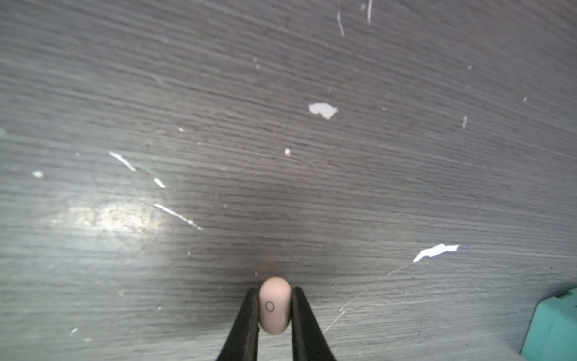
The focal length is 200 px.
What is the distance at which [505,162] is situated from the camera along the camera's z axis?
12.1 cm

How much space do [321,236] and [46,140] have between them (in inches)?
4.36

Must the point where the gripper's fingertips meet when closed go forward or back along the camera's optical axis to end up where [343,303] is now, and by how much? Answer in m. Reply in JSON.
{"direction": "forward", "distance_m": 0.023}

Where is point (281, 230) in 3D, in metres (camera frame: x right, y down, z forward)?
(0.002, 0.021, 0.095)

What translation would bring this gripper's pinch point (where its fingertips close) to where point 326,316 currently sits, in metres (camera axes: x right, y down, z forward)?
(0.030, 0.022, 0.022)

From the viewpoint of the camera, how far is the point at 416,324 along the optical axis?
5.45 inches

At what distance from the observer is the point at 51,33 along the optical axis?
6.0 centimetres

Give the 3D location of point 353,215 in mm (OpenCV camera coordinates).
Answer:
(39, 16, 103)

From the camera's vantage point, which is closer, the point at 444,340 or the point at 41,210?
the point at 41,210

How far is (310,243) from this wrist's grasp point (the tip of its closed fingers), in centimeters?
2.9

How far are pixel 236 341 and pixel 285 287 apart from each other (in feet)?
0.105

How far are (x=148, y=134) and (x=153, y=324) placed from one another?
0.079m

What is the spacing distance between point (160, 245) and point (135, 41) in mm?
70

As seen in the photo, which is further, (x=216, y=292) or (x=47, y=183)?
(x=216, y=292)

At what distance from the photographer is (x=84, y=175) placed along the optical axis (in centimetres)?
7.1

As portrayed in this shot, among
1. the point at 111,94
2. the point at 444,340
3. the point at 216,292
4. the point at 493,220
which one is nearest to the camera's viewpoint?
the point at 111,94

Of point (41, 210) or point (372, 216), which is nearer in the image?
point (41, 210)

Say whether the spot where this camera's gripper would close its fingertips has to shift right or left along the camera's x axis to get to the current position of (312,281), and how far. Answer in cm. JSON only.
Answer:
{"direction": "right", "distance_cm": 2.0}

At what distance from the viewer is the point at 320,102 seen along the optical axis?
8.5cm

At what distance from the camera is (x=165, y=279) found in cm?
8.7

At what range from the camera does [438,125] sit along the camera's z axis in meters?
0.102

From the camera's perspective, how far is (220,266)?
9.2 centimetres

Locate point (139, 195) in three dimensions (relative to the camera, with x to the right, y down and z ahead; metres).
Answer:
(-0.052, 0.005, 0.077)

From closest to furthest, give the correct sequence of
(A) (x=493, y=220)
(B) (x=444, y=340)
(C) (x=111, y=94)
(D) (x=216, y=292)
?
(C) (x=111, y=94), (D) (x=216, y=292), (A) (x=493, y=220), (B) (x=444, y=340)

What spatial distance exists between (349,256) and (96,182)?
0.382 ft

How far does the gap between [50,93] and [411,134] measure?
14.3 cm

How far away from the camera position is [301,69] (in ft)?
0.262
